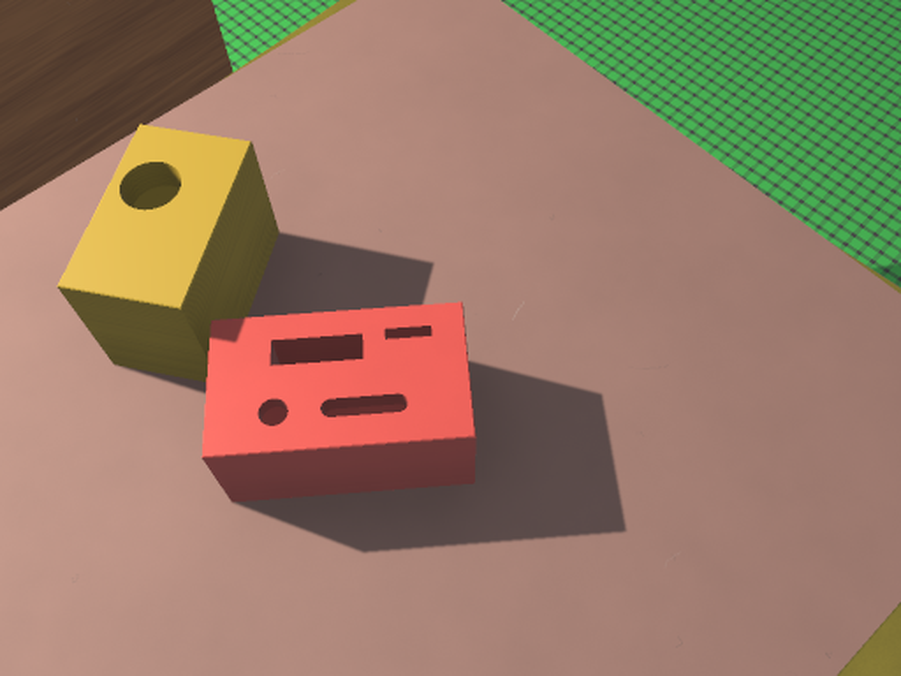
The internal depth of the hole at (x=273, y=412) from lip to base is 0.3 in.
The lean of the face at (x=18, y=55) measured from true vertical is 0 degrees.
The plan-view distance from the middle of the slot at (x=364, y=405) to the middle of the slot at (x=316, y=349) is 1.3 in.
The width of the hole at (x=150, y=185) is 1.1 in.
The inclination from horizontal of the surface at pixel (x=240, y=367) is 0 degrees.
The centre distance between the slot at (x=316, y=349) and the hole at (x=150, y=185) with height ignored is 4.3 in.
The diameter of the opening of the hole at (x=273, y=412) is 0.5 in.
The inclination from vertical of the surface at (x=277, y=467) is 0 degrees.
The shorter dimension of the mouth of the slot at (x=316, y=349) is 0.5 in.
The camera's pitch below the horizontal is 60 degrees.
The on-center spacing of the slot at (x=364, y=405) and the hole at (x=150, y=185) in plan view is 5.6 in.
